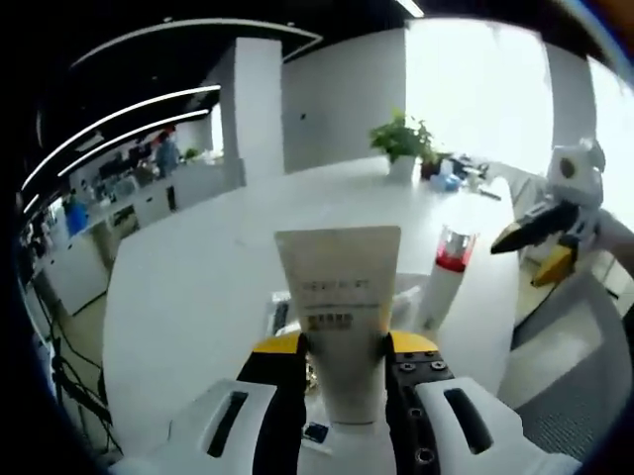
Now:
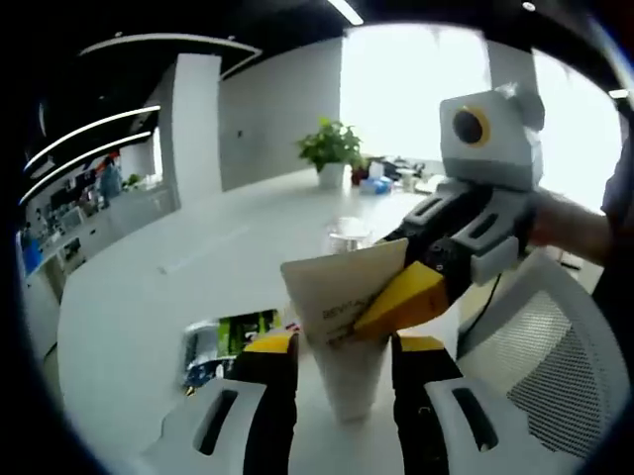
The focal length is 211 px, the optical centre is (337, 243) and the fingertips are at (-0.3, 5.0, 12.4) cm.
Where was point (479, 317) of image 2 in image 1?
[532, 313]
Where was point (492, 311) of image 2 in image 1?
[545, 309]
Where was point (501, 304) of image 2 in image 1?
[552, 305]
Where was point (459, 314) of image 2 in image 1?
[515, 310]
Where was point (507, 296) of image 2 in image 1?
[557, 299]
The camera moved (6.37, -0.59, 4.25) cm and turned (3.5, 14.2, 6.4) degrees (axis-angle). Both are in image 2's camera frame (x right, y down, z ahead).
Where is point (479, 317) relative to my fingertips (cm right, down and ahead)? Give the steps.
Match in image 1: (532, 313)
Lens distortion: too large to triangulate
Estimated depth ≈ 22.5 cm
Right of the camera ≈ 19.3 cm
Down from the camera ≈ 9.9 cm
From the fingertips = (right, down, depth) - fingertips = (19.3, 9.9, 22.5) - (-0.3, 5.0, 12.4) = (19.6, 4.9, 10.1) cm
Between the fingers? no
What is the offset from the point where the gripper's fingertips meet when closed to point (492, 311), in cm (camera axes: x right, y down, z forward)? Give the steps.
Match in image 1: (545, 309)
Lens distortion: too large to triangulate
Estimated depth ≈ 20.8 cm
Right of the camera ≈ 20.1 cm
Down from the camera ≈ 8.7 cm
From the fingertips = (right, down, depth) - fingertips = (20.1, 8.7, 20.8) - (-0.3, 5.0, 12.4) = (20.4, 3.7, 8.4) cm
Between the fingers? no
